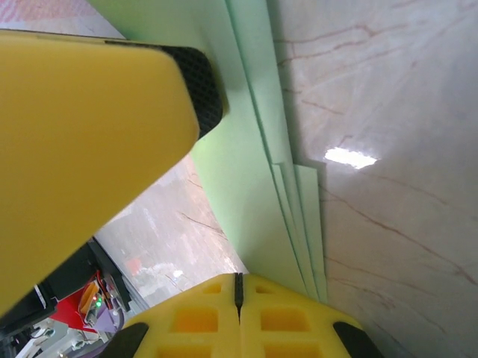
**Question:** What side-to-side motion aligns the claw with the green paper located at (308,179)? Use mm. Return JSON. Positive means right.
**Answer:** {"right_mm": 13}

